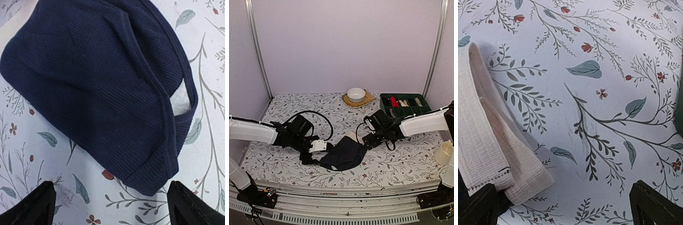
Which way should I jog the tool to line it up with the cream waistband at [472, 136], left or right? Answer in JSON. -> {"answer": "left"}
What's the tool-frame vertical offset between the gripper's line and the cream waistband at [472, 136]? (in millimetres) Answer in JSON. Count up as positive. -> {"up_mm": 32}
